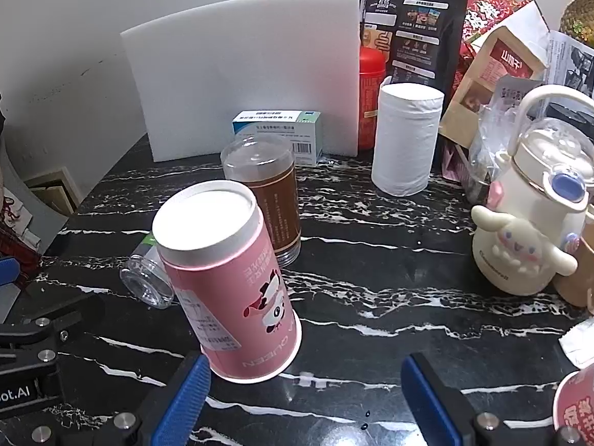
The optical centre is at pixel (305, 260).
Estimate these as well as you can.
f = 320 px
so where's the cream kettle relative to the camera? x, y, z please, in inches, axes x forward, y right, z down.
(7.7, 7.1, -1.7)
Please state where the brown label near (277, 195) is relative to the camera as three numbers (x, y, z) in inches, using axes x forward, y right, z down.
(9.8, -0.9, -2.4)
What would the coordinates of the pink cup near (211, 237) be in the camera's reference frame (x forward, y right, z down), in inches?
(5.9, -1.8, -0.6)
Where is the white roll located with respect to the camera? Answer as x, y, z in inches, with axes x forward, y right, z down.
(11.5, 4.5, -6.8)
